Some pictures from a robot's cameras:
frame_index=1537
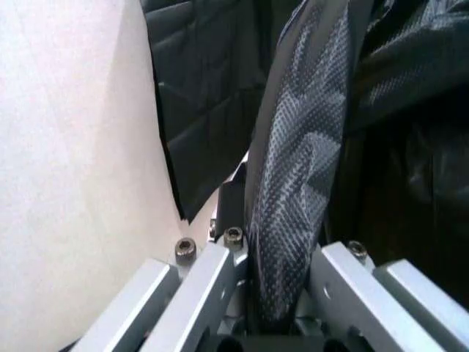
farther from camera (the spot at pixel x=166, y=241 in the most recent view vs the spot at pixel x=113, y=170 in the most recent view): spot at pixel x=166, y=241 in the most recent view
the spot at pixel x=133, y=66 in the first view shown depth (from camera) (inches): 13.0
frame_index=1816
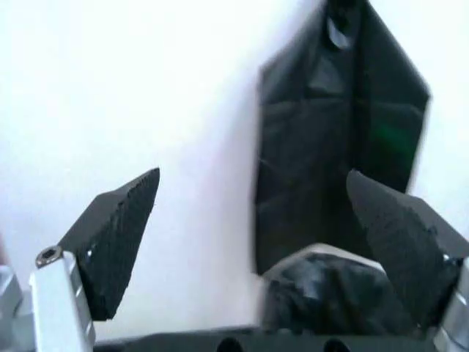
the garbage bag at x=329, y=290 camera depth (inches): 14.7
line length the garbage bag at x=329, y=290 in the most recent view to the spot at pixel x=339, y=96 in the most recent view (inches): 9.4
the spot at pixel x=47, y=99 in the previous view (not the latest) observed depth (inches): 11.6
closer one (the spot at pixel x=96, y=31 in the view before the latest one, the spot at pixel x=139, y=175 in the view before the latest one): spot at pixel x=96, y=31 in the view before the latest one
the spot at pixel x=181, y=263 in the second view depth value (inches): 19.0
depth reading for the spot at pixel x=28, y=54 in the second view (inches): 13.8
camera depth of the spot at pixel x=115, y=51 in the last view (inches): 14.3
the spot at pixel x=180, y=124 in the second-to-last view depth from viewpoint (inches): 13.1
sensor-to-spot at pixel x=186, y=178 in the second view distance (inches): 17.1
